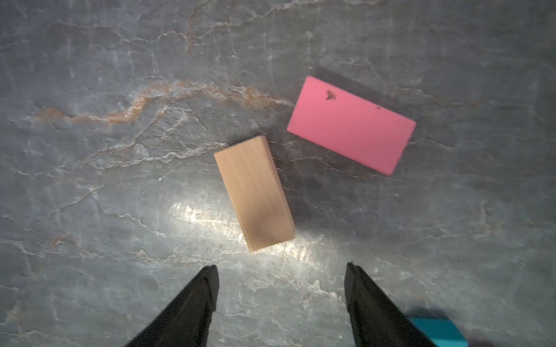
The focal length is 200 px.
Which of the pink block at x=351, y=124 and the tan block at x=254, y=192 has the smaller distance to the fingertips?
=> The tan block
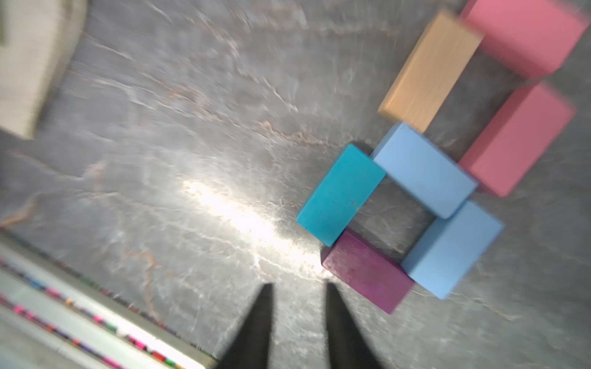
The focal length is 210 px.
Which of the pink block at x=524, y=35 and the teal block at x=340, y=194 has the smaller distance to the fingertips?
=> The teal block
